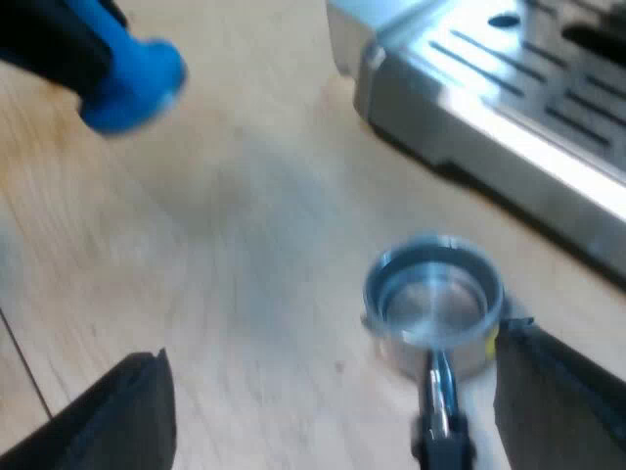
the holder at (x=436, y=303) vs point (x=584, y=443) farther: holder at (x=436, y=303)
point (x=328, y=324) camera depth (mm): 300
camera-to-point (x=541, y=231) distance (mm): 314
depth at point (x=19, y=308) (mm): 334
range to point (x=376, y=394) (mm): 275
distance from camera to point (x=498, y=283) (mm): 251
